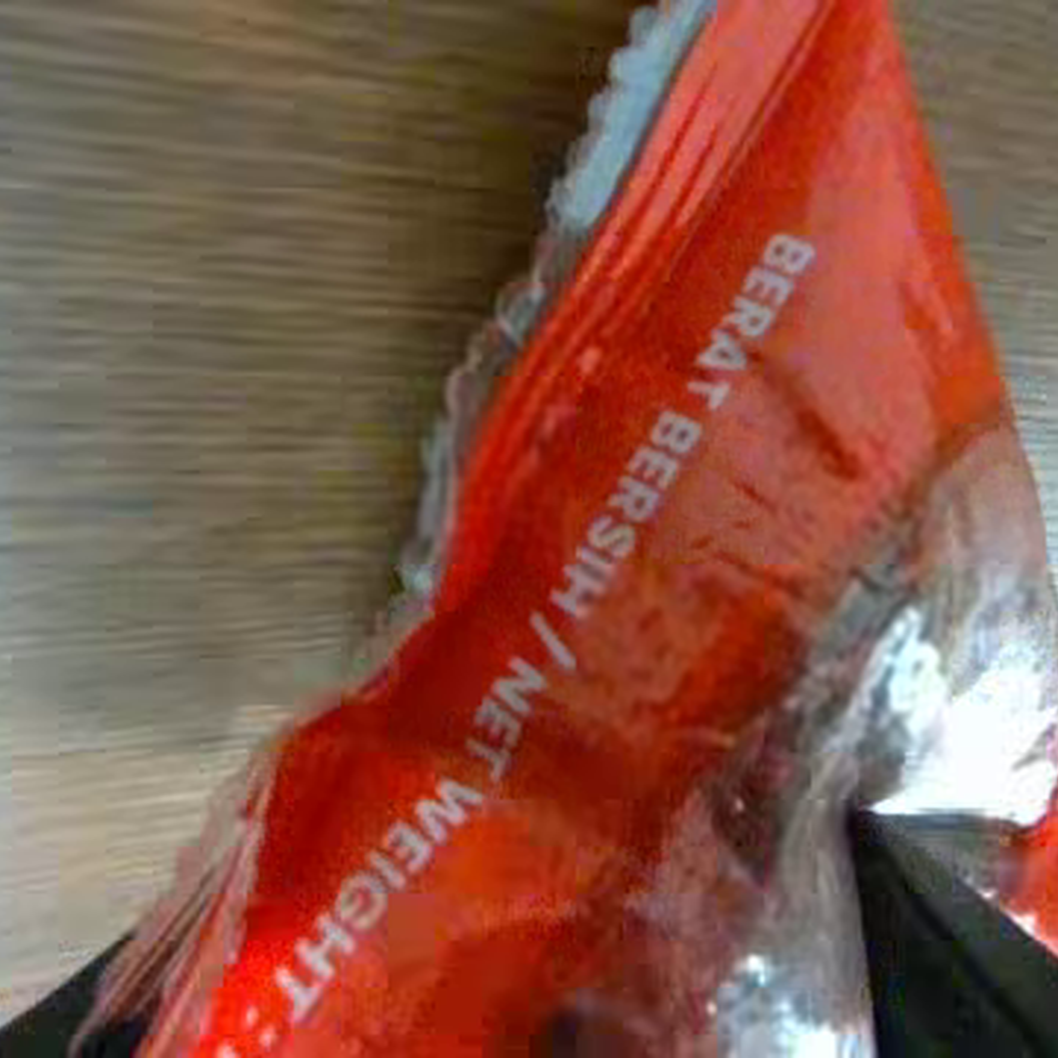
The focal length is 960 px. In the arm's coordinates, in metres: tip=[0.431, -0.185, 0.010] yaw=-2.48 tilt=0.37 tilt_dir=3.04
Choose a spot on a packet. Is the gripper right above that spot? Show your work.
Packet: pixel (662, 589)
Spot straight below the gripper: (524, 714)
Offset right in the picture ≈ 0.007 m
Offset up in the picture ≈ 0.037 m
Picture right, in the arm's axes = (cos(yaw), sin(yaw)) = (cos(-2.48), sin(-2.48)) = (-0.789, -0.614)
Picture up, in the arm's axes = (-sin(yaw), cos(yaw)) = (0.614, -0.789)
Move = offset right × picture right + offset up × picture up = 0.007 × (-0.789, -0.614) + 0.037 × (0.614, -0.789) = (0.017, -0.033) m
New position = tip + move = (0.431, -0.185) + (0.017, -0.033) = (0.448, -0.218) m
Length of the move = √(0.017² + (-0.033)²) = 0.037 m
Lined up (within 0.02 m)? 0.037 ≥ 0.02, so no
